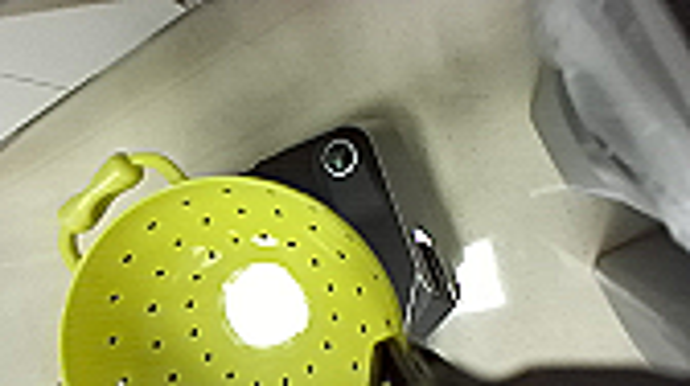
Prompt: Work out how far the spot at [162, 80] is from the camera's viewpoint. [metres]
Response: 1.063 m

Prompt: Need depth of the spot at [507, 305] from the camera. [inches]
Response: 29.6 in

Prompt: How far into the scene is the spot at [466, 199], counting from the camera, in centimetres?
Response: 77.7 cm

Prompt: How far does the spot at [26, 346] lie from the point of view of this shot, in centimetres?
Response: 128.0 cm

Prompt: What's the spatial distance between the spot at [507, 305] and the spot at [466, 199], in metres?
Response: 0.231 m

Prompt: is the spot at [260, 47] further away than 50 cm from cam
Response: Yes

